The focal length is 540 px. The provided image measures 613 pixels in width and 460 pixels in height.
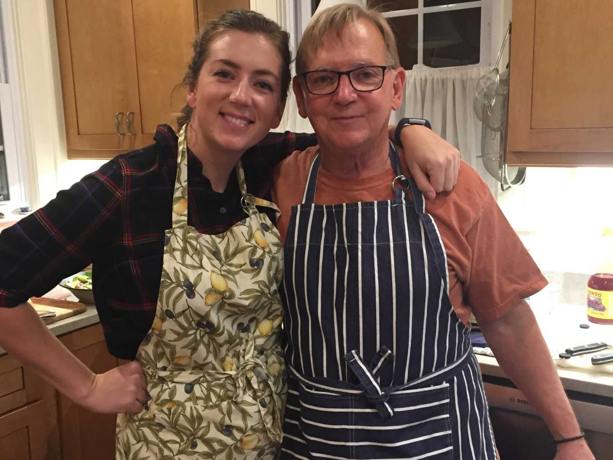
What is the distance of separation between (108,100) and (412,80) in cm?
135

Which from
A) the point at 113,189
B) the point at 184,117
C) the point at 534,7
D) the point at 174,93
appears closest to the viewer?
the point at 113,189

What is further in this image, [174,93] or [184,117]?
[174,93]

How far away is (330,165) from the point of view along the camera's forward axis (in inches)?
43.2

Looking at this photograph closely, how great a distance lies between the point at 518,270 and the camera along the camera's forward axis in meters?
1.04

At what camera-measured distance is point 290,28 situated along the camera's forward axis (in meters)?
2.38

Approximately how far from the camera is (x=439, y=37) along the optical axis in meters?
2.14

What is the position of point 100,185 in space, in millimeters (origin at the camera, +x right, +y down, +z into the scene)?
(-360, -78, 941)

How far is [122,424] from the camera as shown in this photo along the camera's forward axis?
3.53 ft

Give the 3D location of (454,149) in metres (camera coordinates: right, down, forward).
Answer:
(0.30, -0.16, 1.08)

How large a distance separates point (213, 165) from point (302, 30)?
62.3 inches

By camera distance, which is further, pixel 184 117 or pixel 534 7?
pixel 534 7

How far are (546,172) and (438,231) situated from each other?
1.19 m

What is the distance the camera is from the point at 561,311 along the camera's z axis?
1840mm

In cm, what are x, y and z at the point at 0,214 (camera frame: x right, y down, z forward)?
(-151, -8, 267)

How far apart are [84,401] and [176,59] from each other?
5.20 ft

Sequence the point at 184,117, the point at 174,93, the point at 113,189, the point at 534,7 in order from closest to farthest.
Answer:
the point at 113,189 < the point at 184,117 < the point at 534,7 < the point at 174,93

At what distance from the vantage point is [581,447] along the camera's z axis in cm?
110

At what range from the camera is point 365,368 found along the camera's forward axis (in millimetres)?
963

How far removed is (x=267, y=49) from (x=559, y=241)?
1.44m

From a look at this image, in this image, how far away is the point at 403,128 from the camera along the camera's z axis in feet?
3.82

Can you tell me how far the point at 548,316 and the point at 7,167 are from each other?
2627 millimetres

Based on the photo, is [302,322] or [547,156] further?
[547,156]
